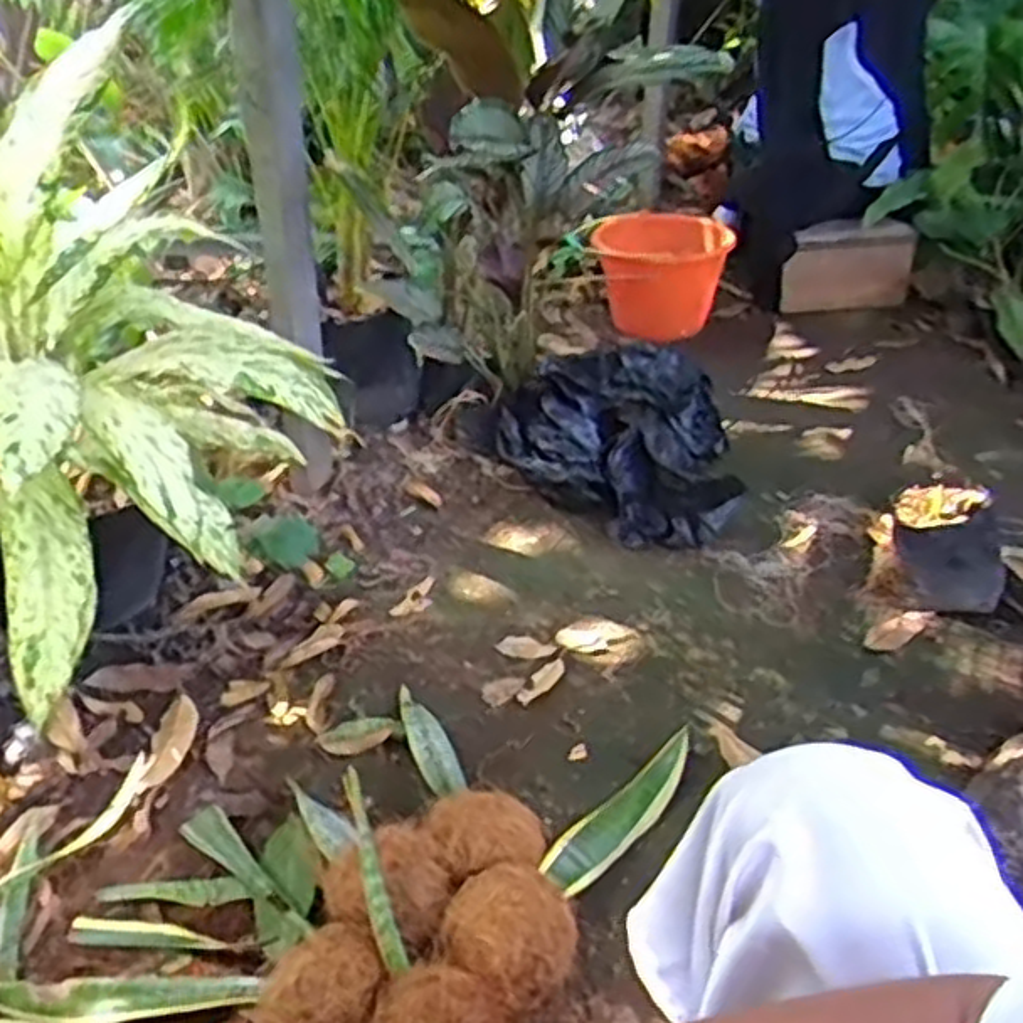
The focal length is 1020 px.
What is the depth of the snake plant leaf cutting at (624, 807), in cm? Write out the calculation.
Opposite edges: (542, 873), (689, 730)
True size ≈ 21.6 cm
Apparent size = √((689 − 542)² + (873 − 730)²) = 205 px
Distance from the camera = focal length × true size ÷ apparent size = 1020 × 21.6 ÷ 205 = 107.5 cm
